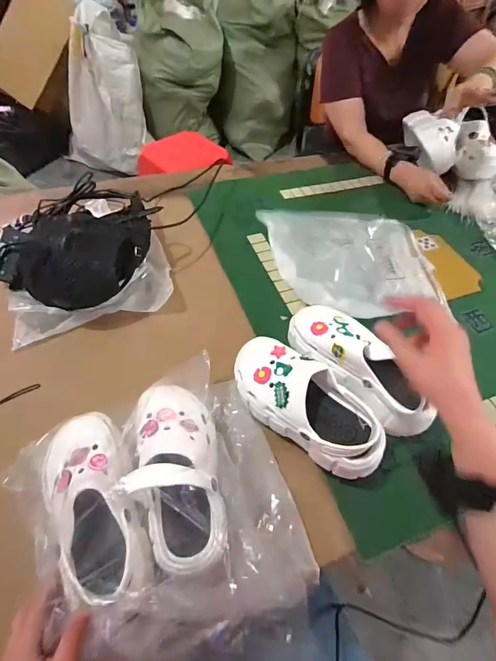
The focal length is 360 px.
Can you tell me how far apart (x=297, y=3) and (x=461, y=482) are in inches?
110.30

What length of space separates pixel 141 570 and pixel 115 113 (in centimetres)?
215.1

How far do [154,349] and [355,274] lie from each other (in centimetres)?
46.2

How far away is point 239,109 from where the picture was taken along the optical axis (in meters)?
2.234

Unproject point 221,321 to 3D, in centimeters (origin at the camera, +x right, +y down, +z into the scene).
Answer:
(-6.3, -2.2, 84.5)

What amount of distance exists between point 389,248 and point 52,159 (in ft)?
7.221

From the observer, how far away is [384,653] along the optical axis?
3.526 feet

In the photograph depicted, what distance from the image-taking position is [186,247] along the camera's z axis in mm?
820

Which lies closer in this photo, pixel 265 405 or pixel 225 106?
pixel 265 405

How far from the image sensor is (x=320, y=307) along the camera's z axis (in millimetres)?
630

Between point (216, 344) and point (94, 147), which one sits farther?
point (94, 147)

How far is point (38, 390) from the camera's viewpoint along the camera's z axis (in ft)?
2.065

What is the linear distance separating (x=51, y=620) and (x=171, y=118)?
2292mm

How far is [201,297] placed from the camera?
2.729 ft

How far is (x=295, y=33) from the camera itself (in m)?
2.169

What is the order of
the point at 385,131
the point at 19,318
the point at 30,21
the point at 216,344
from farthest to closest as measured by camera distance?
the point at 30,21 > the point at 385,131 > the point at 216,344 > the point at 19,318

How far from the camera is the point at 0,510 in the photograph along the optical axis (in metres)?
0.515

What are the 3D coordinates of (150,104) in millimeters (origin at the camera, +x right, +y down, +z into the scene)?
(-549, -1279, 1961)

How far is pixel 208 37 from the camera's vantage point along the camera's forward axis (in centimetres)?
184.1

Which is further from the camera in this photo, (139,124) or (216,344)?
(139,124)

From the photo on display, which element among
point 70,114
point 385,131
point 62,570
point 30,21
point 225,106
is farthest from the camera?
point 225,106

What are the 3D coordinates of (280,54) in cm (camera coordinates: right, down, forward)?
(21.3, -180.2, 226.5)

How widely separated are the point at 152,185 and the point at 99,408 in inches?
27.62
